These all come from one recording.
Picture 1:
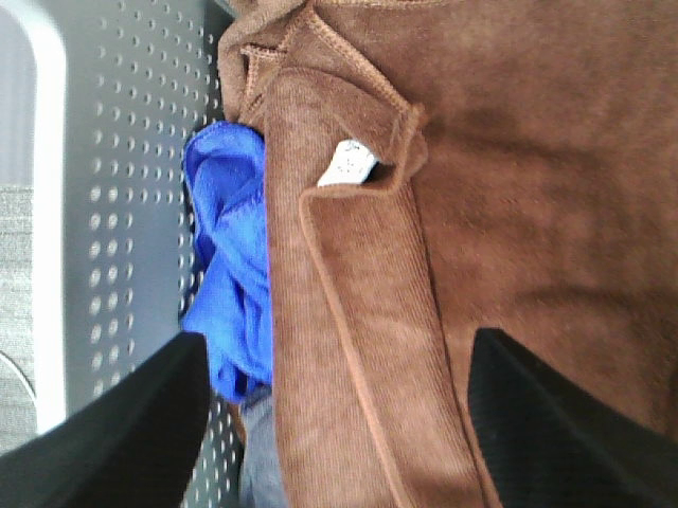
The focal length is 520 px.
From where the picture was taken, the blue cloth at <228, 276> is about 25.2 cm away.
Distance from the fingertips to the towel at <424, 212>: 11.8 cm.
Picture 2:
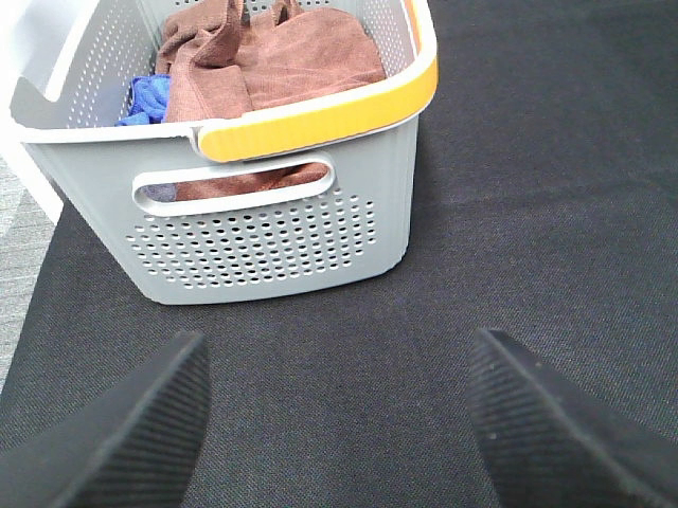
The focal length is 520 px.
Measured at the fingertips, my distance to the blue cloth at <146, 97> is 44.1 cm.
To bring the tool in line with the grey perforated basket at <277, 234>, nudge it left.
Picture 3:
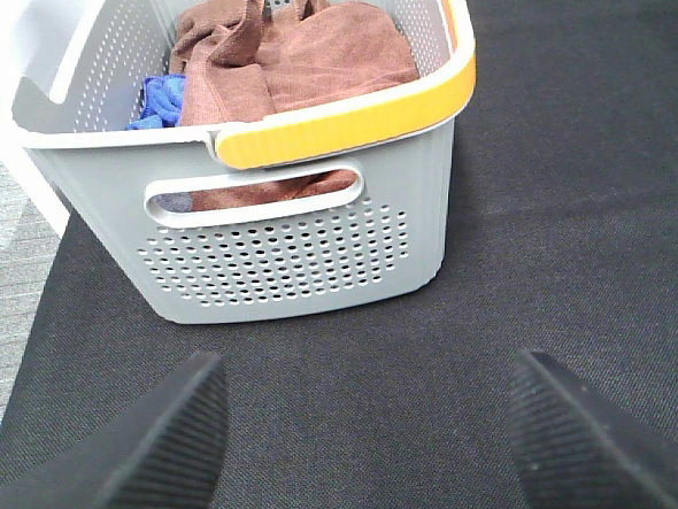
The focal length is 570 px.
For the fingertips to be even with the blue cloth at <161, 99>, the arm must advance 40.4 cm.
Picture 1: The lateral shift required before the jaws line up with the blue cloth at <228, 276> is 5.0 cm left.
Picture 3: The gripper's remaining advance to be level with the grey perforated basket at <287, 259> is 24.2 cm.
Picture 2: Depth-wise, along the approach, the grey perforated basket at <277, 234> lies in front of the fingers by 23.9 cm.
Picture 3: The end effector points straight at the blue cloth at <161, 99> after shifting 17.0 cm left and 1.4 cm up.
